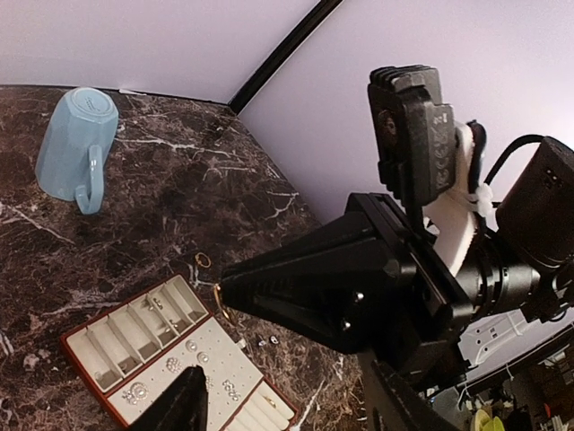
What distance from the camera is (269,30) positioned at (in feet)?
2.105

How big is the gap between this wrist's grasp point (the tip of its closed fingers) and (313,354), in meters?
0.354

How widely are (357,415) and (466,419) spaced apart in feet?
1.599

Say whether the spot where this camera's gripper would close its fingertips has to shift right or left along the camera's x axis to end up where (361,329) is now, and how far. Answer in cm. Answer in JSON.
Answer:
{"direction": "right", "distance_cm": 3.9}

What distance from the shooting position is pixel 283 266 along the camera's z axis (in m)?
0.143

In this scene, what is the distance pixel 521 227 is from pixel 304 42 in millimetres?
739

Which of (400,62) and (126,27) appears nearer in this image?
(126,27)

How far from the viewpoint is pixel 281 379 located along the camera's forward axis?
1.141 feet

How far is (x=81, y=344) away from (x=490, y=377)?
87.7cm

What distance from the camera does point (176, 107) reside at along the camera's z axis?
0.577m

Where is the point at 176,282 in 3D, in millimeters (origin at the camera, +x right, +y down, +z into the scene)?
(-111, 70, 314)

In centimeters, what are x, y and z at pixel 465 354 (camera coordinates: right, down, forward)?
(30.4, 22.3, 40.5)

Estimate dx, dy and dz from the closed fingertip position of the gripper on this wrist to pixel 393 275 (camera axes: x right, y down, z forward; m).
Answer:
(0.047, -0.029, 0.033)

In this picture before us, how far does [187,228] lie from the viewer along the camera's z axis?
406mm

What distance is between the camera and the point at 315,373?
0.391 m

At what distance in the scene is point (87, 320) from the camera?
0.238 m

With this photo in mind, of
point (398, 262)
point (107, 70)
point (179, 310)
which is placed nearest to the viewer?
point (398, 262)

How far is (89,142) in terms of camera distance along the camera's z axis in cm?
25.4

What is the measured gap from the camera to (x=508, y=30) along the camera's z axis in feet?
1.511

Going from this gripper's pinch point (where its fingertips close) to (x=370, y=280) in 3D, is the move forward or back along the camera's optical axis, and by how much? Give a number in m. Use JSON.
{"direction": "forward", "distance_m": 0.036}

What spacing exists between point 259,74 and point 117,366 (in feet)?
2.450

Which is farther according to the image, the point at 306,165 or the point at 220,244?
the point at 306,165

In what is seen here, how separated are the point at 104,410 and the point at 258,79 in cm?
78.3

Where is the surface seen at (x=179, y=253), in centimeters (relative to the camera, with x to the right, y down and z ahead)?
(-12.5, 4.6, 37.0)

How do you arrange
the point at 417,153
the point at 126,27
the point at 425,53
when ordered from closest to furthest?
the point at 417,153
the point at 126,27
the point at 425,53

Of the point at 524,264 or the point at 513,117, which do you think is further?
the point at 513,117

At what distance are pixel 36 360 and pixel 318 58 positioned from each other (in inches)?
31.18
